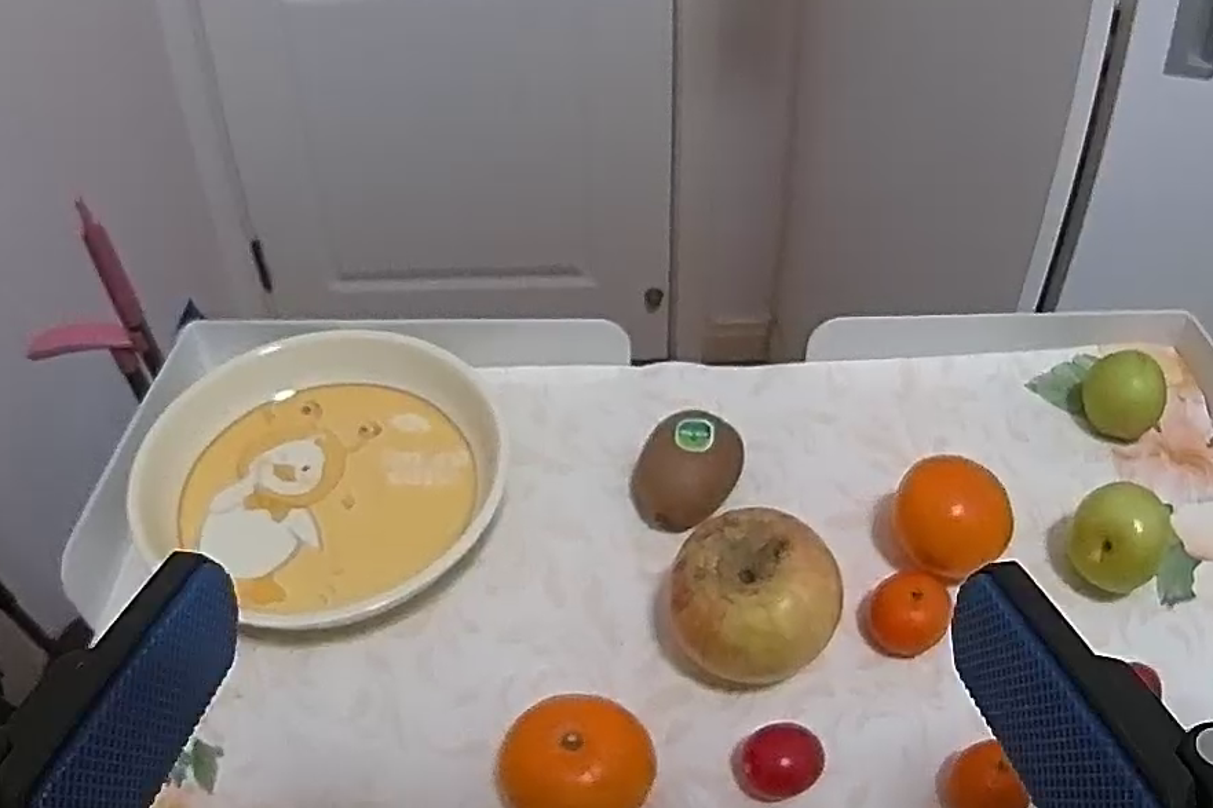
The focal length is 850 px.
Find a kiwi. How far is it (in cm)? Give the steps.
Location: (691, 456)
Endpoints: (654, 526), (716, 417)
Size in pixels = √((716 − 654)² + (526 − 417)²) = 125 px
Actual size ≈ 6.0 cm
Depth = focal length × actual size / size in pixels = 850 × 6.0 / 125 = 40.8 cm
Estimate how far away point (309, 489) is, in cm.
41.1
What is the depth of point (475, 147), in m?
1.33
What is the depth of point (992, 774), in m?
0.26
